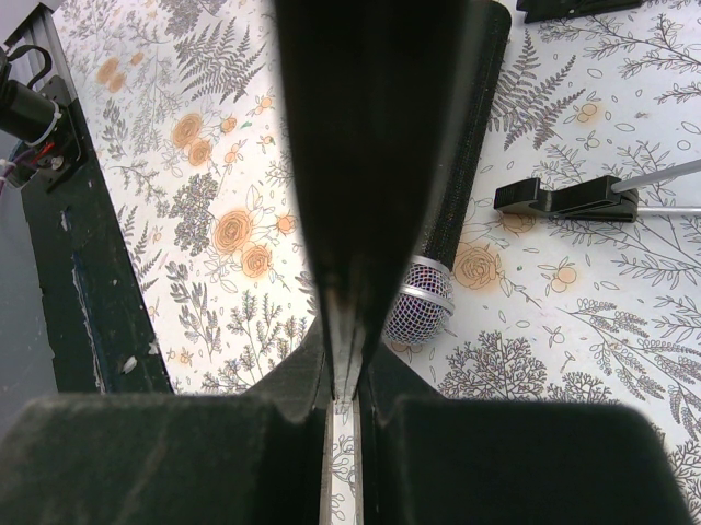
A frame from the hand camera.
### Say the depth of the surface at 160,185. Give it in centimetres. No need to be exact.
43 cm

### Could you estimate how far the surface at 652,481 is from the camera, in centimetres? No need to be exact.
3 cm

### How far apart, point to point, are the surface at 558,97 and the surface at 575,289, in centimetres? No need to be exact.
13 cm

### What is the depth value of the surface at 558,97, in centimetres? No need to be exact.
28 cm

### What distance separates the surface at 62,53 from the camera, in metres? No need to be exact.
0.62 m

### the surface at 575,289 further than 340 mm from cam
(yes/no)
No

